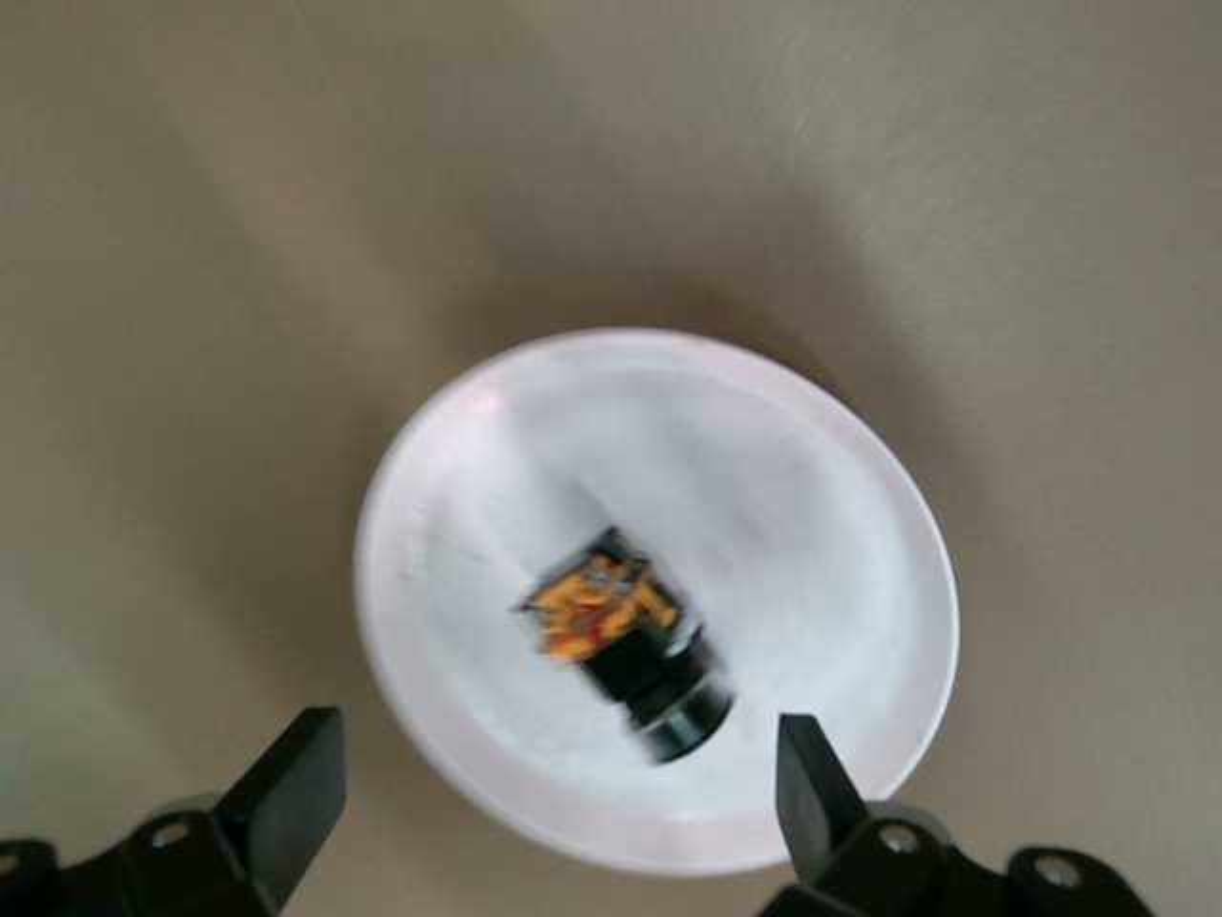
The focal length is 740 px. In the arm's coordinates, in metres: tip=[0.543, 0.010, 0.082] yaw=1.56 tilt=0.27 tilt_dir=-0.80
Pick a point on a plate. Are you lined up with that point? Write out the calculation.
Plate: at (774, 511)
Going straight down, the gripper lands at: (613, 611)
Error right in the image ~ 0.045 m
Error up in the image ~ 0.025 m
Image right, in the arm's axes = (cos(yaw), sin(yaw)) = (cos(1.56), sin(1.56)) = (0.011, 1.000)
Image up, in the arm's axes = (-sin(yaw), cos(yaw)) = (-1.000, 0.011)
Move = error right * image right + error up * image up = 0.045 * (0.011, 1.000) + 0.025 * (-1.000, 0.011) = (-0.025, 0.045) m
New position = tip + move = (0.543, 0.010) + (-0.025, 0.045) = (0.518, 0.055) m
Length of the move = sqrt((-0.025)**2 + 0.045**2) = 0.051 m
Lined up (within 0.02 m)? 0.051 >= 0.02, so no
